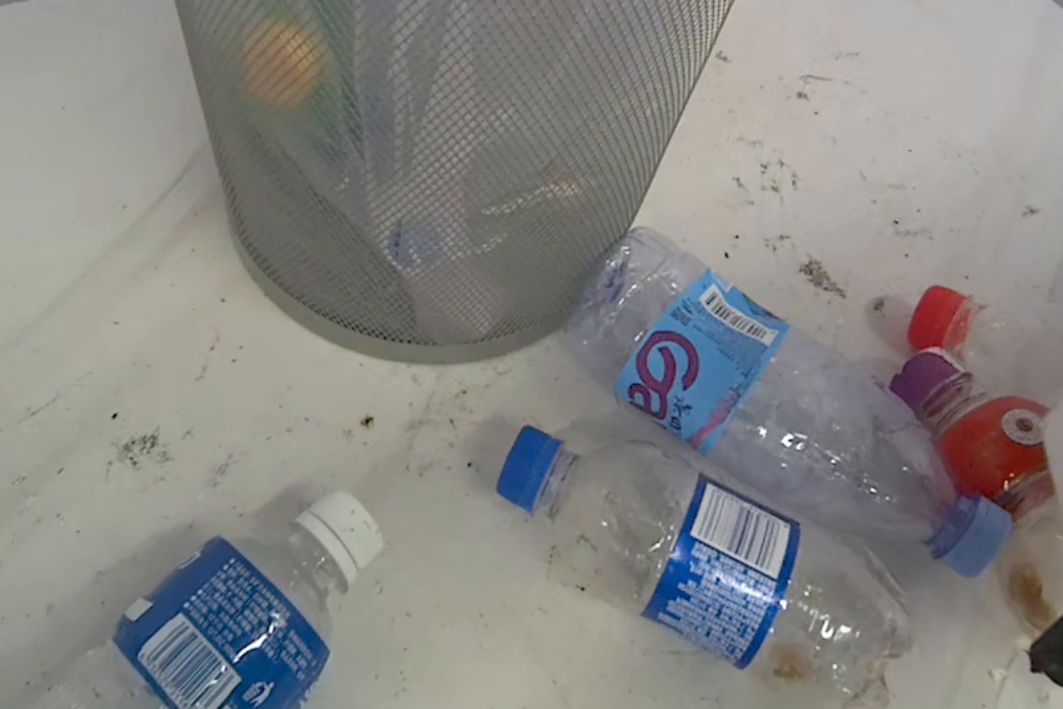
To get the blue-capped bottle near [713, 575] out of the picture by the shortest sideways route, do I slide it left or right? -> Right
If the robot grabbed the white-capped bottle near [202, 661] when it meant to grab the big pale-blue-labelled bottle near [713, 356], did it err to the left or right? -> Left
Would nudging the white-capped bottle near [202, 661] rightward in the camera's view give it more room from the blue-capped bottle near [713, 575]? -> No
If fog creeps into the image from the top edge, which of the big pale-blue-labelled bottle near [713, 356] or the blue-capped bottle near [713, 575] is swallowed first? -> The big pale-blue-labelled bottle
